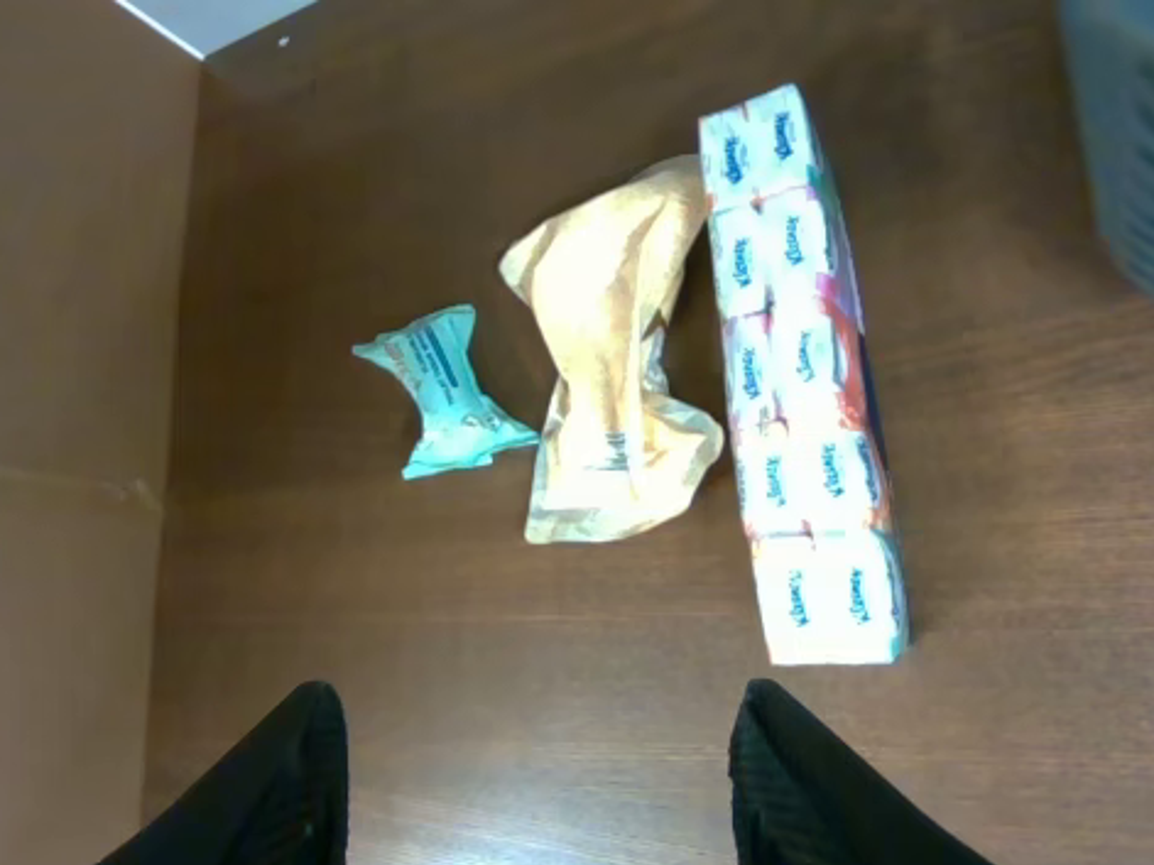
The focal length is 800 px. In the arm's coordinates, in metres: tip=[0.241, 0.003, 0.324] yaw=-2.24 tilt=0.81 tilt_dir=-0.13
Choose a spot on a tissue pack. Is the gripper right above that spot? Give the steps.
Tissue pack: pixel (804, 368)
Where the gripper would land: (871, 651)
Error right in the image: about -0.021 m
Error up in the image: about 0.121 m
Image right, in the arm's axes = (cos(yaw), sin(yaw)) = (cos(-2.24), sin(-2.24)) = (-0.620, -0.784)
Image up, in the arm's axes = (-sin(yaw), cos(yaw)) = (0.784, -0.620)
Move = error right * image right + error up * image up = -0.021 * (-0.620, -0.784) + 0.121 * (0.784, -0.620) = (0.108, -0.059) m
New position = tip + move = (0.241, 0.003) + (0.108, -0.059) = (0.349, -0.056) m
Distance to move = sqrt(0.108^2 + (-0.059)^2) = 0.123 m
Lined up (within 0.02 m)? 0.123 >= 0.02, so no
